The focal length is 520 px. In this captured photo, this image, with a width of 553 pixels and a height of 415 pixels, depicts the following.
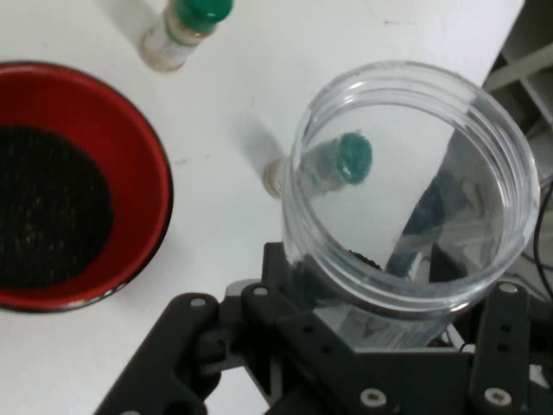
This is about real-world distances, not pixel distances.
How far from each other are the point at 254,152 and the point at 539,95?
1.032 metres

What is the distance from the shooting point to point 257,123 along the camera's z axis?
1.557ft

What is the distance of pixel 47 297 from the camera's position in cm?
31.6

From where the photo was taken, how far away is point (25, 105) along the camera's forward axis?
1.135ft

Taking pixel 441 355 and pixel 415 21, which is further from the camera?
pixel 415 21

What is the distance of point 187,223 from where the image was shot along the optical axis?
42.6 cm

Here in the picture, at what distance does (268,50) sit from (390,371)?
423 millimetres

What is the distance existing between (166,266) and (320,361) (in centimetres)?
32.2

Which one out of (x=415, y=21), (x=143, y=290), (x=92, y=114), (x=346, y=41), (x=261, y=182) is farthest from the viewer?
(x=415, y=21)

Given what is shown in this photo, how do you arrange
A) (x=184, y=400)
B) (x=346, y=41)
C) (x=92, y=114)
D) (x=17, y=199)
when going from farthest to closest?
1. (x=346, y=41)
2. (x=92, y=114)
3. (x=17, y=199)
4. (x=184, y=400)

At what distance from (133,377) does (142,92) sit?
13.72 inches

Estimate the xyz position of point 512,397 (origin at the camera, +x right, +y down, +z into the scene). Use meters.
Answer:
(0.044, 0.035, 0.098)

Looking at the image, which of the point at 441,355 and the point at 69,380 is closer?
the point at 441,355

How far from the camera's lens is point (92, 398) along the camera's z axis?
371 mm

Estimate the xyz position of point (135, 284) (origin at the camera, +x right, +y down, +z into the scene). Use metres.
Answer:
(-0.107, 0.058, 0.397)

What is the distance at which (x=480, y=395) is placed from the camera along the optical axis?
98 mm

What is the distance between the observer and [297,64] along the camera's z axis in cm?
50.8

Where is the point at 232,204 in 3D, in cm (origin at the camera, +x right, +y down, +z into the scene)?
(-3.9, -0.2, 44.9)

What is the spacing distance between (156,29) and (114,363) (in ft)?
0.813

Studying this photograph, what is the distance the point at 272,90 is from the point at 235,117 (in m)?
0.050

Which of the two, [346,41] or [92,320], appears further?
[346,41]

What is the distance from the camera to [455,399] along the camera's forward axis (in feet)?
0.338

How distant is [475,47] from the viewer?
0.653 m
